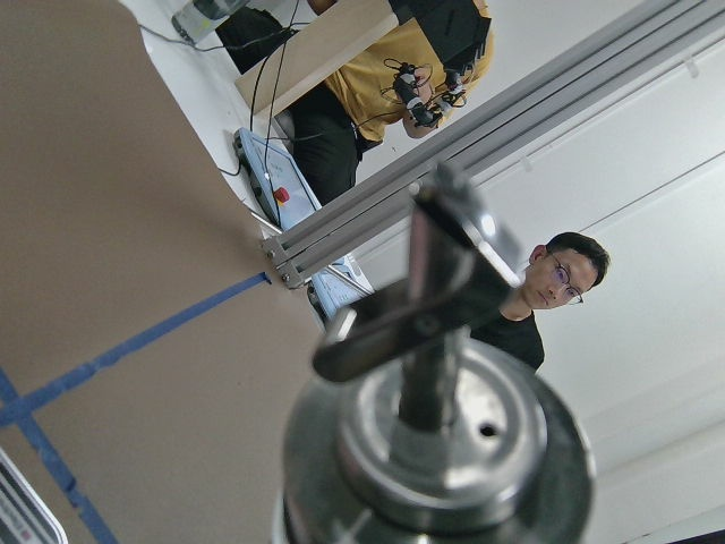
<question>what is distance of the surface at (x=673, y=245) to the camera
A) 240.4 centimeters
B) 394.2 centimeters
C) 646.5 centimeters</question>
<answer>A) 240.4 centimeters</answer>
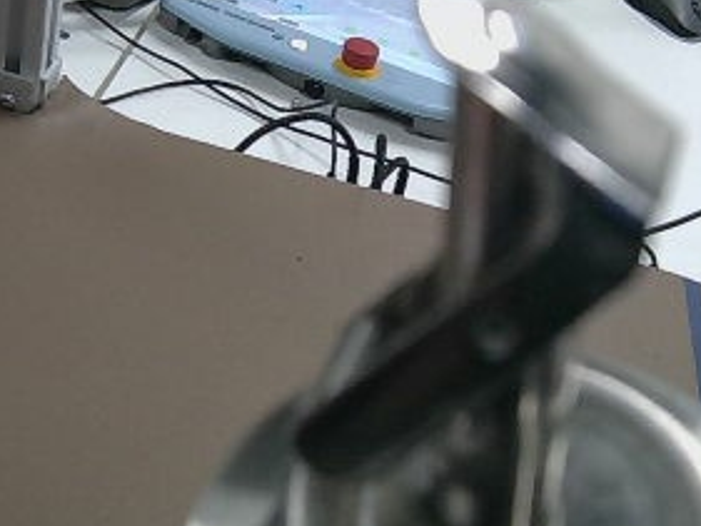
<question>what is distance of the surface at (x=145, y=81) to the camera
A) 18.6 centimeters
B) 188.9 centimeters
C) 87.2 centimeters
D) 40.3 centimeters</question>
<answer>C) 87.2 centimeters</answer>
